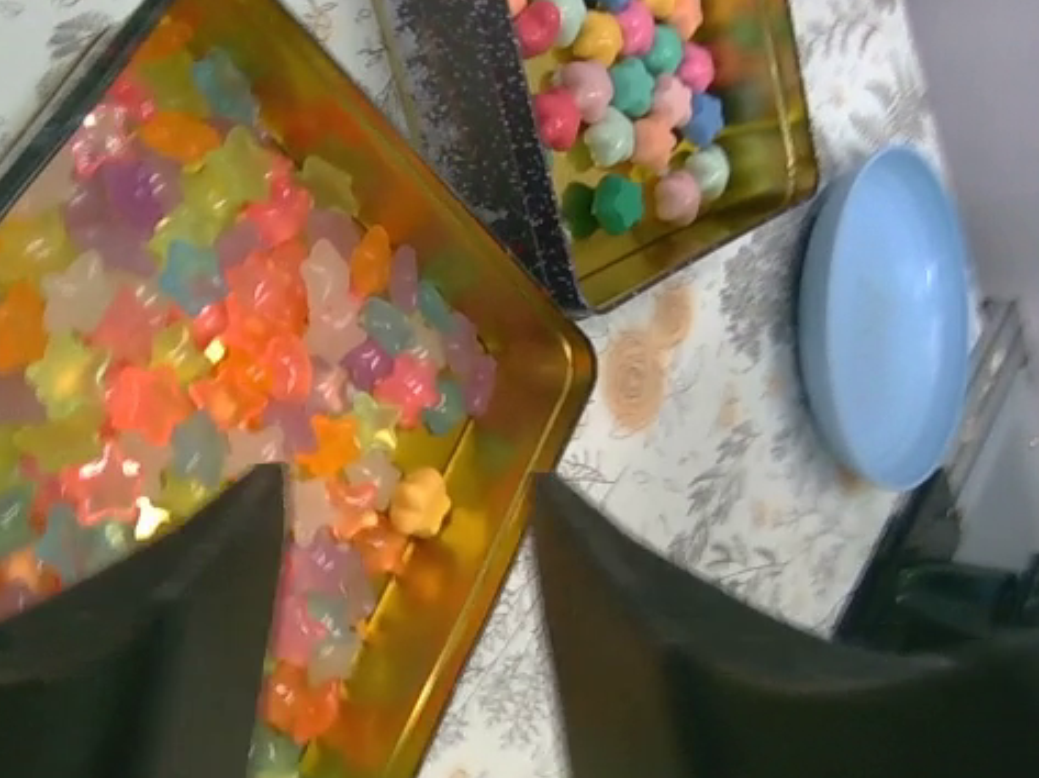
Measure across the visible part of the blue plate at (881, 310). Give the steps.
Real size ≈ 19.2 cm
Edges: (879, 484), (887, 150)
Size in pixels = √((887 − 879)² + (484 − 150)²) = 334 px
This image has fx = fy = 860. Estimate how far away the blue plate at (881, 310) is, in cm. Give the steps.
Distance = focal length × real size / size in pixels = 860 × 19.2 / 334 = 49.4 cm
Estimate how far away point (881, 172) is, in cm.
50.2
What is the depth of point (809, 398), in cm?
46.5
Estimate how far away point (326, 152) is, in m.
0.25
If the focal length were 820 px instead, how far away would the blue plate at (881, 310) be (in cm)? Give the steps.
Distance = focal length × real size / size in pixels = 820 × 19.2 / 334 = 47.1 cm
